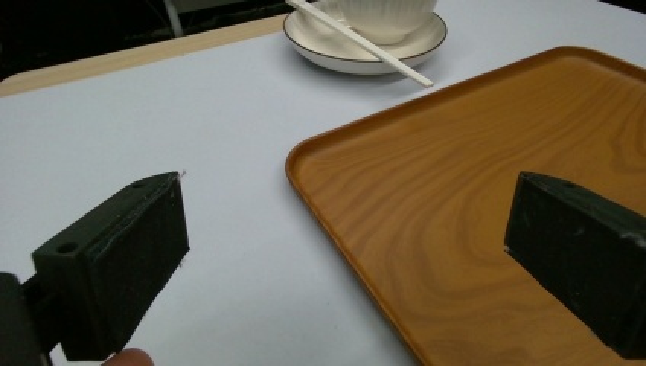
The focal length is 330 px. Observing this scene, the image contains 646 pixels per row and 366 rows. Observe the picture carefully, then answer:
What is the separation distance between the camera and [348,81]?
34.2 centimetres

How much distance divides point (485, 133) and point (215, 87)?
10.24 inches

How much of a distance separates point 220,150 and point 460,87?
0.760 feet

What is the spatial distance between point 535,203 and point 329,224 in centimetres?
14.4

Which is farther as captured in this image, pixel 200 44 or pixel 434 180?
pixel 200 44

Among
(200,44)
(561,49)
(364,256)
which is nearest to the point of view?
(364,256)

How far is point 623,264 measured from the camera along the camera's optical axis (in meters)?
0.061

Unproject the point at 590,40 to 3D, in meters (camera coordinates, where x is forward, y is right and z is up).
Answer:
(0.415, 0.338, 0.181)

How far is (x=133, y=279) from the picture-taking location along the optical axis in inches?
2.73

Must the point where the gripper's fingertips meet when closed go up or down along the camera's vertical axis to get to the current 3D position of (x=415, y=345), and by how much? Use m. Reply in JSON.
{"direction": "down", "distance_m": 0.071}

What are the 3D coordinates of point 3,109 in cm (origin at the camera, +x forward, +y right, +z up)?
(31.4, -30.5, 7.1)

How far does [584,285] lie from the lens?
7.0 centimetres

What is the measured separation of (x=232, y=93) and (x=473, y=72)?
257 millimetres

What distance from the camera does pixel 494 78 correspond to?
336mm

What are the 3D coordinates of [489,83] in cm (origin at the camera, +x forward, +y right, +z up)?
(33.4, 16.9, 10.2)

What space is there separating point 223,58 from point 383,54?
0.186 metres

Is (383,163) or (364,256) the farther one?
(383,163)

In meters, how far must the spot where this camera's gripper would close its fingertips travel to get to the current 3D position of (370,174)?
0.137

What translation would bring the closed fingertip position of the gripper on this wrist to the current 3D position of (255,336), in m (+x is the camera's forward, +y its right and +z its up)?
(0.059, -0.045, -0.073)

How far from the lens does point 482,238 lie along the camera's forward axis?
21.0 cm

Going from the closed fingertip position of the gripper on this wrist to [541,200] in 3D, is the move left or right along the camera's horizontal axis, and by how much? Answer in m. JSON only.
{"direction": "right", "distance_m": 0.044}

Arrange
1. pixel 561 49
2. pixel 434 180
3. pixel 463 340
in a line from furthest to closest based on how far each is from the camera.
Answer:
pixel 561 49 → pixel 434 180 → pixel 463 340

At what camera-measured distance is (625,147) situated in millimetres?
271

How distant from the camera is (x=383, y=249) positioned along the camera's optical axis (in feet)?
0.672

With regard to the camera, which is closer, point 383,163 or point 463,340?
point 463,340

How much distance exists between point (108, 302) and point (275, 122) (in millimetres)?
247

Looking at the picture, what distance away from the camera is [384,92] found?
12.97 inches
